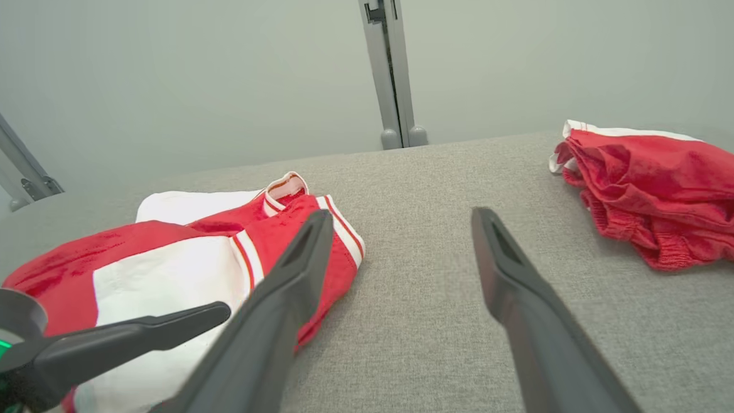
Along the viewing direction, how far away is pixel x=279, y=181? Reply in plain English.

The depth of pixel x=279, y=181 is 35.8 centimeters.

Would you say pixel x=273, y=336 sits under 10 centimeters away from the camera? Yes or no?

yes

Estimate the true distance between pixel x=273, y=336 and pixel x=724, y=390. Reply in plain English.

The straight-line distance between pixel x=273, y=336 and pixel x=724, y=390 is 25.1 centimeters.

